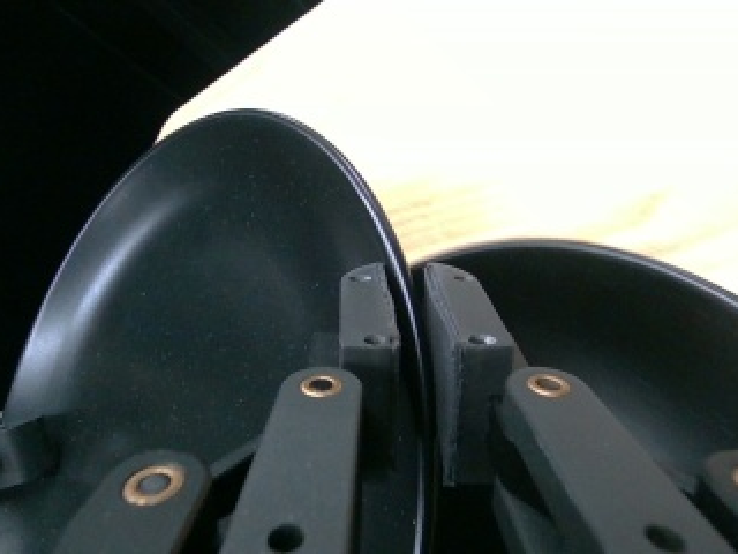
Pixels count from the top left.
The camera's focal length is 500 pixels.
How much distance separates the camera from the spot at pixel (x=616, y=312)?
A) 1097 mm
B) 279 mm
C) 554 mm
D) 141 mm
D)
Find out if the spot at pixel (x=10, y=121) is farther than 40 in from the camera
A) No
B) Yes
A)
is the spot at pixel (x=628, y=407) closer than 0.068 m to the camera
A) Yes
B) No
B)
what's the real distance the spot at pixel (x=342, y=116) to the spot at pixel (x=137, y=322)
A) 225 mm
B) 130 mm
A)
